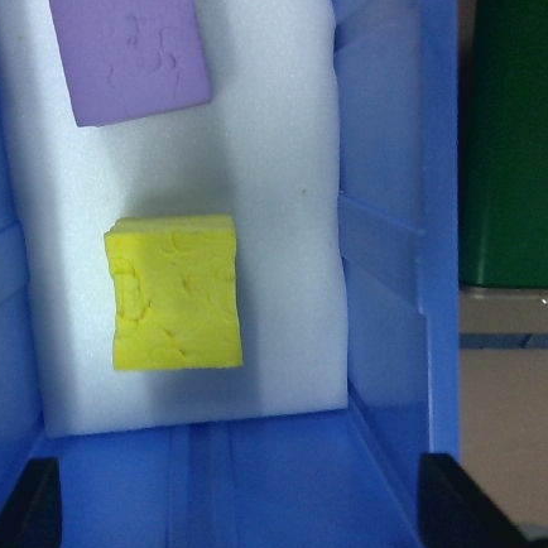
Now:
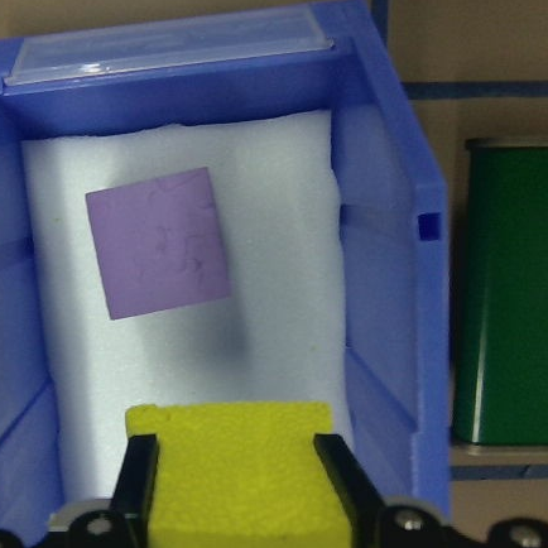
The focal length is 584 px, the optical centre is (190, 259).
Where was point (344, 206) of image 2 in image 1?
[339, 27]
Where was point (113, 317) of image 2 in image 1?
[79, 123]
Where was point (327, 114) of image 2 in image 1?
out of view
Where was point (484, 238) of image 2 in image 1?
[495, 51]
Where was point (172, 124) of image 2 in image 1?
out of view
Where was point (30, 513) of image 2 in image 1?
out of view
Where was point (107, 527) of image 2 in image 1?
on the gripper
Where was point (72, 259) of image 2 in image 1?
[39, 84]
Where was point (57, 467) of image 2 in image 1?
[24, 316]
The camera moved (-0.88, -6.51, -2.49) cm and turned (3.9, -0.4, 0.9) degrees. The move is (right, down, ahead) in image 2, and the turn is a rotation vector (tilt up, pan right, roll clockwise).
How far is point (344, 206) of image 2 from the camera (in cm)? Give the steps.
Match in image 1: (339, 27)
Lens distortion: small
Without the rotation = (339, 27) rotated by (-3.9, 0.4, -0.9) degrees = (336, 69)
Shift in y = 69 - 206 = -137 px
Pixels from centre = 69 - 259 = -190 px
Depth = (focal length * move down - pixels from centre * move ahead) / shift = (584 * (-6.51) - (-190) * (-2.49)) / (-137) = (-3801.84 - 473.1) / (-137) = -4274.94 / (-137) = 31.2 cm
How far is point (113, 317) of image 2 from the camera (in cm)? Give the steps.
Match in image 1: (79, 123)
Lens distortion: small
Without the rotation = (79, 123) rotated by (-3.9, 0.4, -0.9) degrees = (83, 166)
Shift in y = 166 - 317 = -151 px
Pixels from centre = 166 - 259 = -93 px
Depth = (focal length * move down - pixels from centre * move ahead) / shift = (584 * (-6.51) - (-93) * (-2.49)) / (-151) = (-3801.84 - 231.57) / (-151) = -4033.41 / (-151) = 26.7 cm
